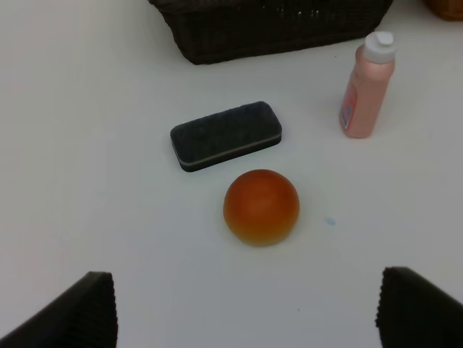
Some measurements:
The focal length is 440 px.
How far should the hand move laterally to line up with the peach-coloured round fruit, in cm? 2.0 cm right
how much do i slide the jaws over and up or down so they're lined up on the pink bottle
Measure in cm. 11.9 cm right, then 2.0 cm up
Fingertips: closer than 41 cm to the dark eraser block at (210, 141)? yep
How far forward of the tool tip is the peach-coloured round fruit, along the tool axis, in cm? 22.9 cm
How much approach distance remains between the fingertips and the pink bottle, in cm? 28.9 cm
